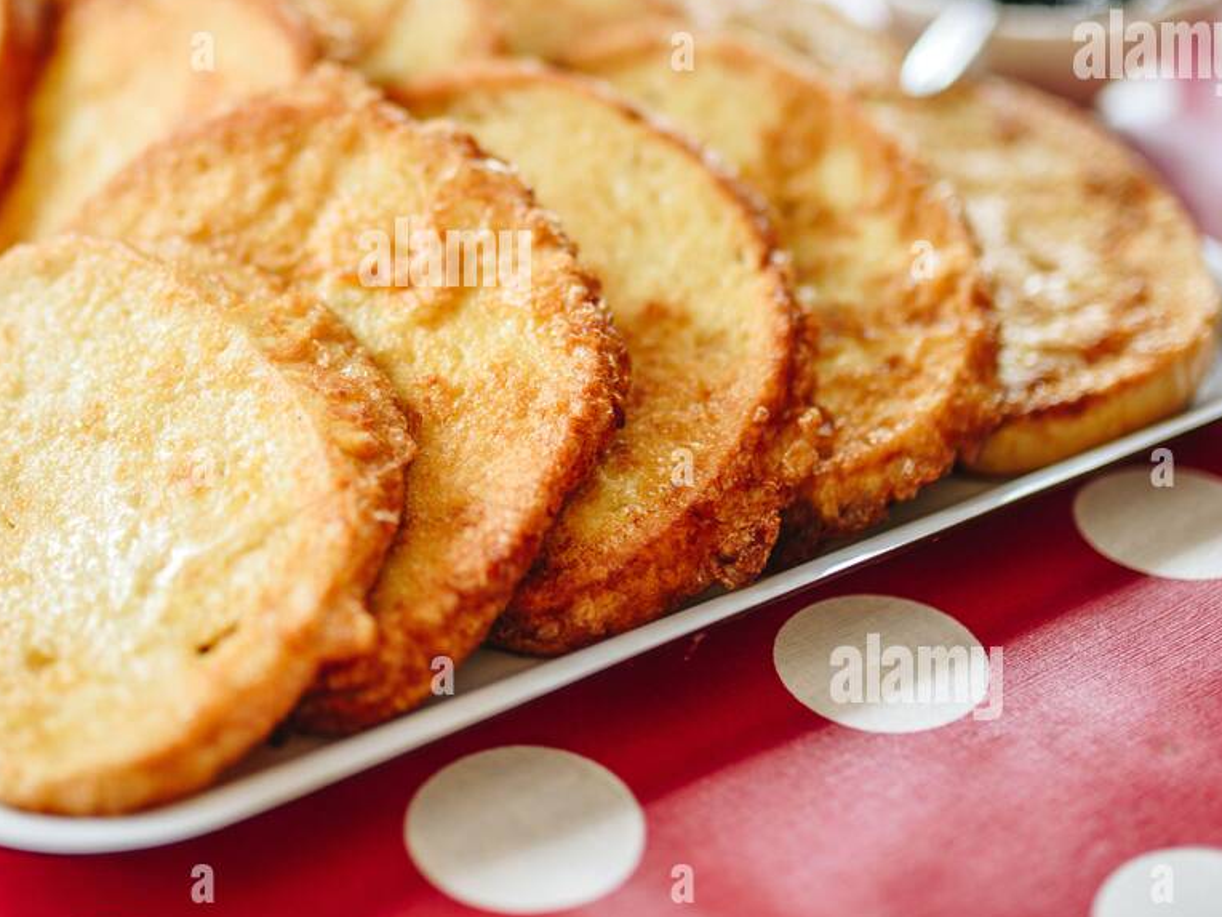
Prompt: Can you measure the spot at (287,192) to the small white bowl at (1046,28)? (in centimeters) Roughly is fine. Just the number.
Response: 26

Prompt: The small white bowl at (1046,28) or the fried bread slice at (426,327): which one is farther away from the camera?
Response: small white bowl

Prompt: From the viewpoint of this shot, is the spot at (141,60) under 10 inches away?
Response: no

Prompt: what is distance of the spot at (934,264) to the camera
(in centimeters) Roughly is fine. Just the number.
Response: 56

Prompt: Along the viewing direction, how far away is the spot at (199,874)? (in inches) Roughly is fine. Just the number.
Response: 18

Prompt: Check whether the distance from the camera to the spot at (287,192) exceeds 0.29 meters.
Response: yes

